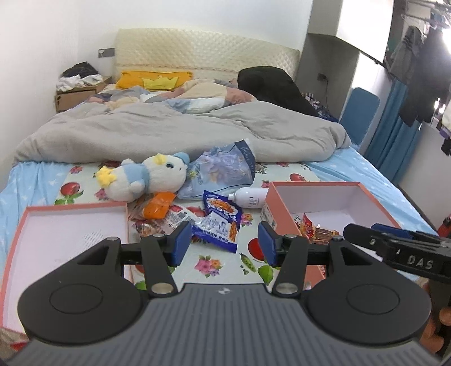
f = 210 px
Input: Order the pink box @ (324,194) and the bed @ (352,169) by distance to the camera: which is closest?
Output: the pink box
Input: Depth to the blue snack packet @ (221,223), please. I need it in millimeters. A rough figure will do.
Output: ~500 millimeters
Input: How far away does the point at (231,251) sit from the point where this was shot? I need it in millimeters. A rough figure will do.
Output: ~464 millimeters
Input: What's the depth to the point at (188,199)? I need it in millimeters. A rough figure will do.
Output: ~569 millimeters
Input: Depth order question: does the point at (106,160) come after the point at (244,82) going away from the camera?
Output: no
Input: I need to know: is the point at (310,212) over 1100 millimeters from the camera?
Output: no
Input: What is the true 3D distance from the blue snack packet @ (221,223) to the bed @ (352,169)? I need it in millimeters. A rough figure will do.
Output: ~785 millimeters
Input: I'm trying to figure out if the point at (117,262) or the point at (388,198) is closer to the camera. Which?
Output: the point at (117,262)
